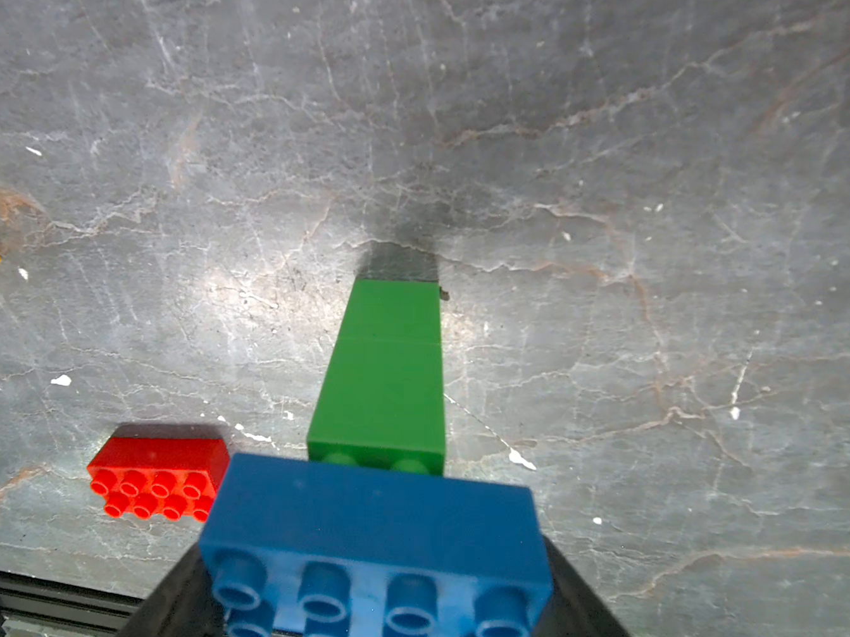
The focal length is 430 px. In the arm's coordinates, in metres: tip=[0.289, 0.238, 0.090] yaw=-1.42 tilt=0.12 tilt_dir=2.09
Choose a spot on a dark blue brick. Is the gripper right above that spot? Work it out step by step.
Dark blue brick: at (367, 517)
Going straight down, the gripper lands at: (374, 559)
Error right in the image ≈ -0.001 m
Error up in the image ≈ 0.019 m
Image right, in the arm's axes = (cos(yaw), sin(yaw)) = (cos(-1.42), sin(-1.42)) = (0.150, -0.989)
Image up, in the arm's axes = (-sin(yaw), cos(yaw)) = (0.989, 0.150)
Move = error right × image right + error up × image up = -0.001 × (0.150, -0.989) + 0.019 × (0.989, 0.150) = (0.019, 0.004) m
New position = tip + move = (0.289, 0.238) + (0.019, 0.004) = (0.308, 0.242) m
Distance to move = √(0.019² + 0.004²) = 0.019 m
Lined up (within 0.02 m)? 0.019 < 0.02, so yes
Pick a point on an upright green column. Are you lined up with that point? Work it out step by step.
Upright green column: at (384, 386)
Going straight down, the gripper lands at: (374, 559)
Error right in the image ≈ -0.001 m
Error up in the image ≈ 0.022 m
Image right, in the arm's axes = (cos(yaw), sin(yaw)) = (cos(-1.42), sin(-1.42)) = (0.150, -0.989)
Image up, in the arm's axes = (-sin(yaw), cos(yaw)) = (0.989, 0.150)
Move = error right × image right + error up × image up = -0.001 × (0.150, -0.989) + 0.022 × (0.989, 0.150) = (0.022, 0.004) m
New position = tip + move = (0.289, 0.238) + (0.022, 0.004) = (0.311, 0.242) m
Distance to move = √(0.022² + 0.004²) = 0.022 m
Lined up (within 0.02 m)? 0.022 ≥ 0.02, so no
